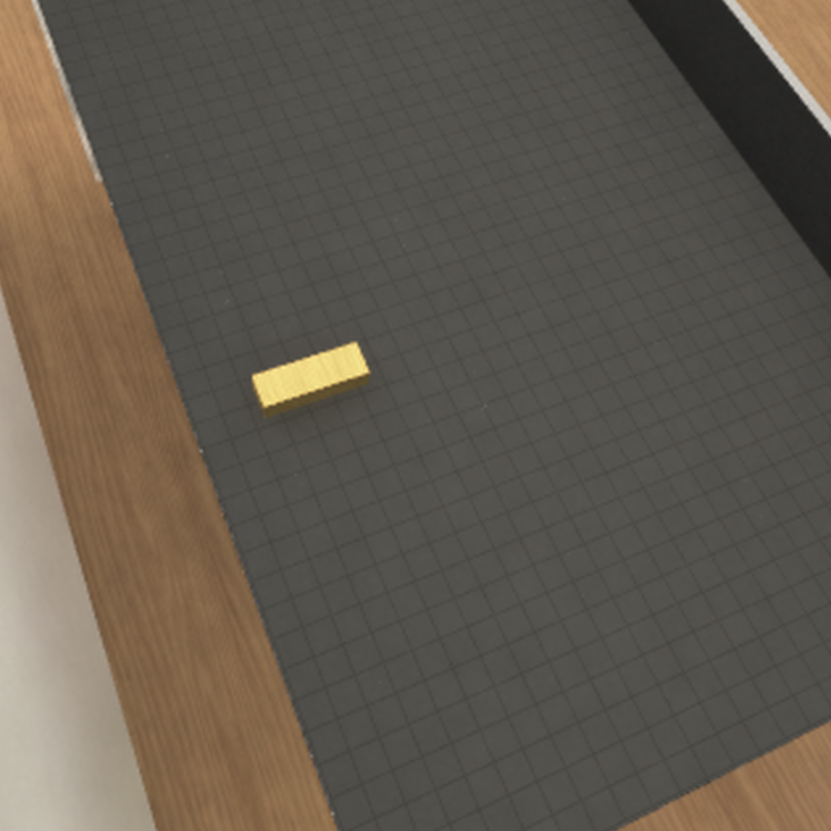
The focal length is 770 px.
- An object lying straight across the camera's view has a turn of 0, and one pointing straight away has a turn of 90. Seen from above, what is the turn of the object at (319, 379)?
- 24°
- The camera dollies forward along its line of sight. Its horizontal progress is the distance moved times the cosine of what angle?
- 65°
